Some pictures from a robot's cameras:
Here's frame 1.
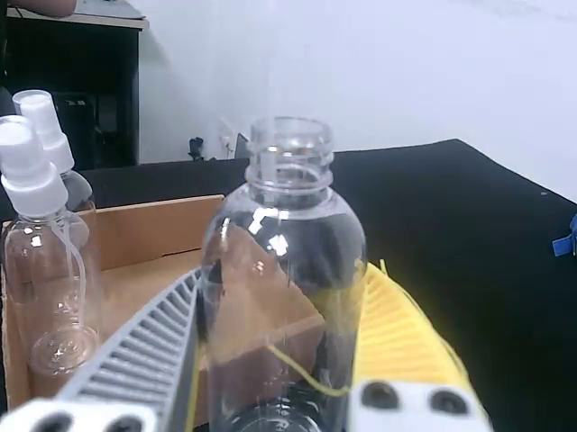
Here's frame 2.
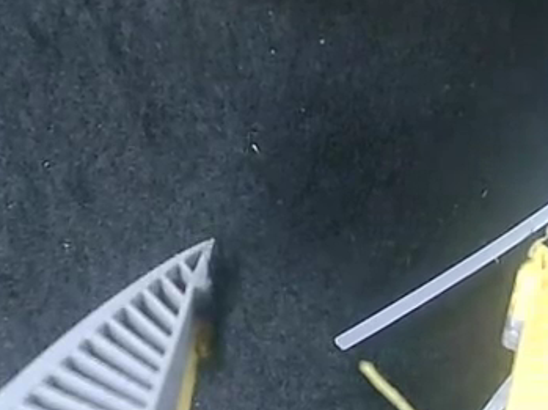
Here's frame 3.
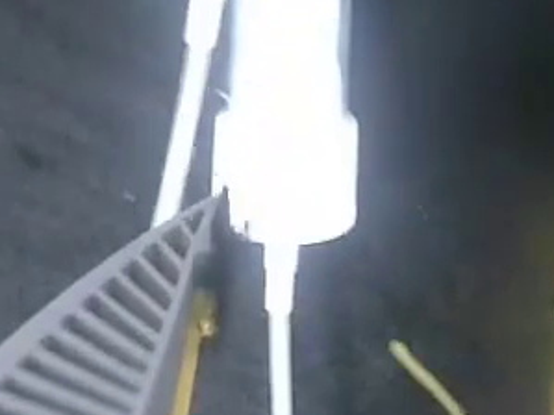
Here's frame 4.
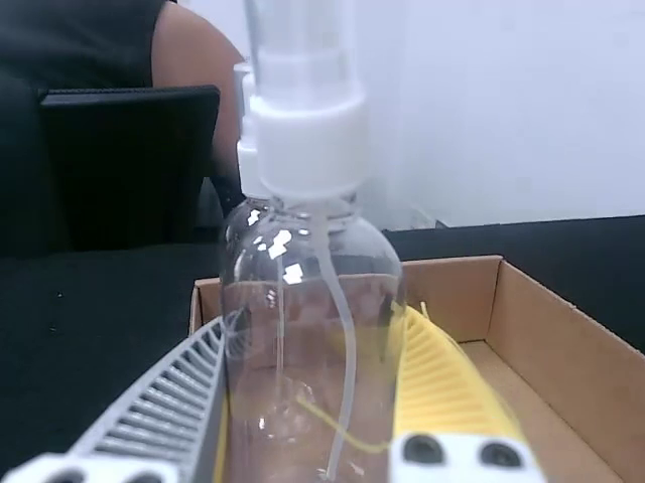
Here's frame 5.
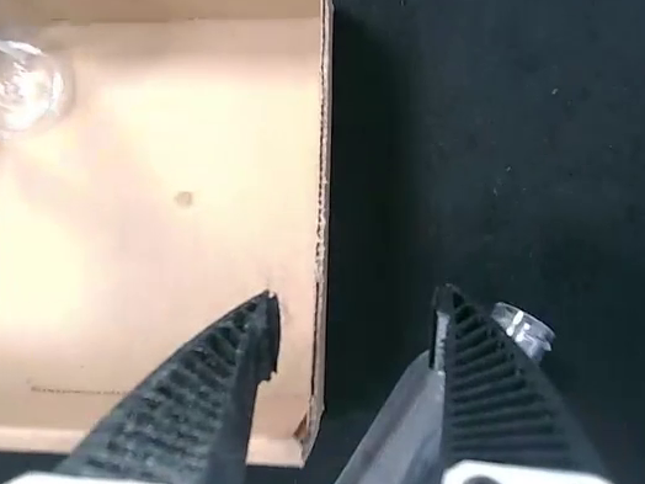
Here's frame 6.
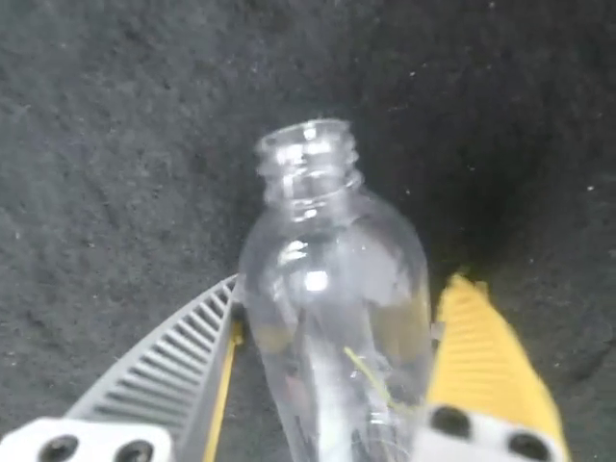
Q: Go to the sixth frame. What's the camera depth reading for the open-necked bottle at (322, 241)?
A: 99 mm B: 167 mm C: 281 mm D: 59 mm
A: A
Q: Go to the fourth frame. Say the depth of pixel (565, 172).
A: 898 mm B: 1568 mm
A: A
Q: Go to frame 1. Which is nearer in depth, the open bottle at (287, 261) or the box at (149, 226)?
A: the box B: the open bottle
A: B
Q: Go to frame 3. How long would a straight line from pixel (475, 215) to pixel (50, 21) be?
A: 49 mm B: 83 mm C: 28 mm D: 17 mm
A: B
